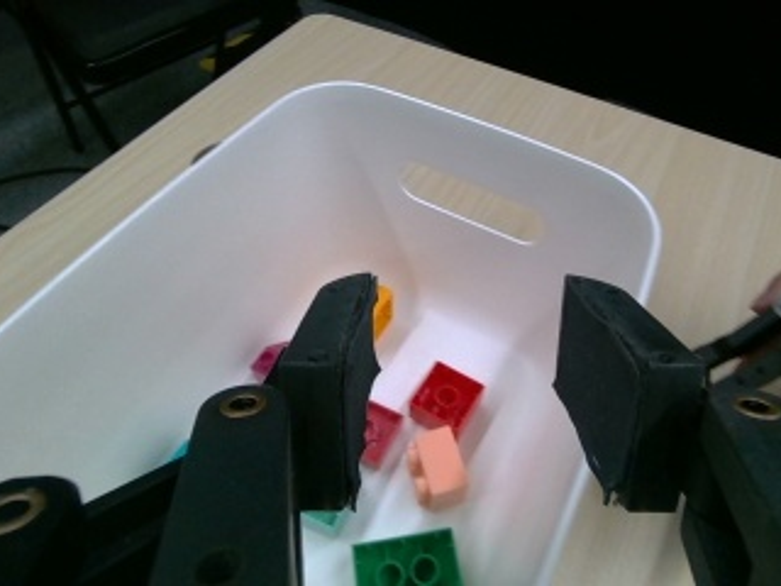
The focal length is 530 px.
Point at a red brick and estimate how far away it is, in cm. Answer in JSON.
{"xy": [445, 394], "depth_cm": 29.7}
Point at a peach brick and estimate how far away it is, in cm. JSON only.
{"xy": [438, 467], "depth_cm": 26.2}
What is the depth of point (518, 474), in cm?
29.5
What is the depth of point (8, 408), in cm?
18.2
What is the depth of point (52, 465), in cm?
20.6
